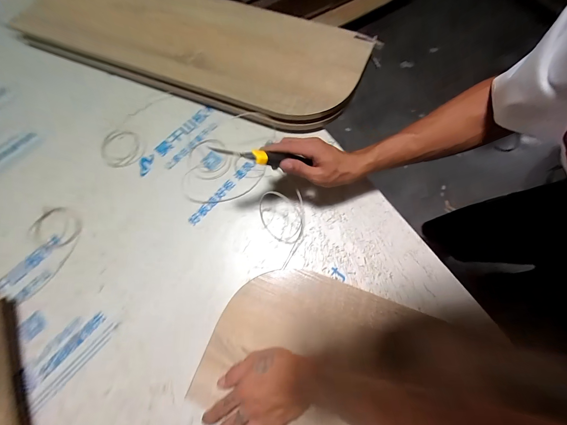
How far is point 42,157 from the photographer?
1.686 feet

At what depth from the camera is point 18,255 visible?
0.453 m

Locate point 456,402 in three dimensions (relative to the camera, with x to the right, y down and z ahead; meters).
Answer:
(0.158, 0.174, 0.237)

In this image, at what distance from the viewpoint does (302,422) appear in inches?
13.98

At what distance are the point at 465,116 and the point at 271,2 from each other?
1739 mm

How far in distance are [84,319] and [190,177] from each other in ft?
0.953

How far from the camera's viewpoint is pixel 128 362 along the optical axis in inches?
15.70

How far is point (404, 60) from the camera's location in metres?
1.643

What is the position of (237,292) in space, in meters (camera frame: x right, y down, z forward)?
(-0.074, 0.129, 0.416)

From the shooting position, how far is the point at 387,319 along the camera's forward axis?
393 mm

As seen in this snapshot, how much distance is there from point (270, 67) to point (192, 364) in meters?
0.550

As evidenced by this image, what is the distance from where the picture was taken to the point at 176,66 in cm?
52.7

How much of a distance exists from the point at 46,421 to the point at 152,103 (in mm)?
585

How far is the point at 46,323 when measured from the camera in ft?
1.380

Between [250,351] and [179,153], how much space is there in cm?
38.9

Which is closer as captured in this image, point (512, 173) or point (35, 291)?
point (35, 291)

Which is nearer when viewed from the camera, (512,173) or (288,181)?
(288,181)

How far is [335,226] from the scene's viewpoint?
462mm

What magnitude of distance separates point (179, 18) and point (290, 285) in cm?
62.9

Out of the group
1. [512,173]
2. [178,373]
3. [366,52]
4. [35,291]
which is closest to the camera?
[178,373]

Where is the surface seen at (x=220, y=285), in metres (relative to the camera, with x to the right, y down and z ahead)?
(-0.106, 0.121, 0.432)

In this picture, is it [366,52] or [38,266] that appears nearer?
[38,266]

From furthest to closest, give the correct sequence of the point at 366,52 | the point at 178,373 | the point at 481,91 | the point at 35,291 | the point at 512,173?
1. the point at 512,173
2. the point at 366,52
3. the point at 35,291
4. the point at 178,373
5. the point at 481,91
